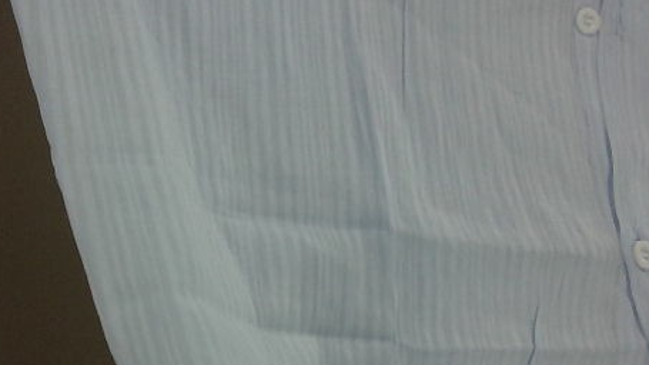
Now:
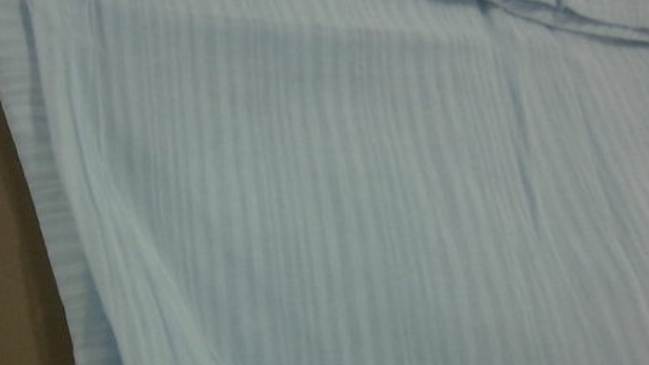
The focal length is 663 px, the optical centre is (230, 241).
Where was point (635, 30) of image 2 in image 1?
out of view
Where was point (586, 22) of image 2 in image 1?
out of view
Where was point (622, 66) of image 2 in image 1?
out of view
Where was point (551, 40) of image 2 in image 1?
out of view
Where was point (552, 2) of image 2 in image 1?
out of view
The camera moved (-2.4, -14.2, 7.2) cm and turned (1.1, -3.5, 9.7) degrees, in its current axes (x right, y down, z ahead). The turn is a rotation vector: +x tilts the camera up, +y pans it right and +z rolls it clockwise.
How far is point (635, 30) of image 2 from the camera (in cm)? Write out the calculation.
In image 1: out of view, so can't triangulate
Depth by eye ≈ 23.9 cm
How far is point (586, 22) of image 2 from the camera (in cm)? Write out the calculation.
In image 1: out of view, so can't triangulate
Depth by eye ≈ 23.6 cm
